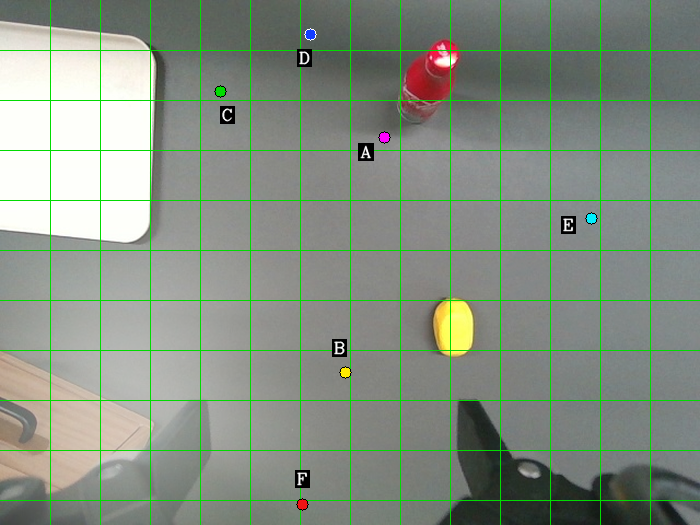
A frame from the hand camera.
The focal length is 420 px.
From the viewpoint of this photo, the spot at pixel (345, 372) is 605 mm away.
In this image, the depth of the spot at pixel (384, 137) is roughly 559 mm.
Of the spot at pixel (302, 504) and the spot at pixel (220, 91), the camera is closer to the spot at pixel (220, 91).
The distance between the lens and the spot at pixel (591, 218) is 574 mm.
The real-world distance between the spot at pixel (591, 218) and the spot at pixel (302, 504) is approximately 592 mm.
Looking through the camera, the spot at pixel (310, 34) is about 541 mm away.
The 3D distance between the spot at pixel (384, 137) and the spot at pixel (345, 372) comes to 332 mm.
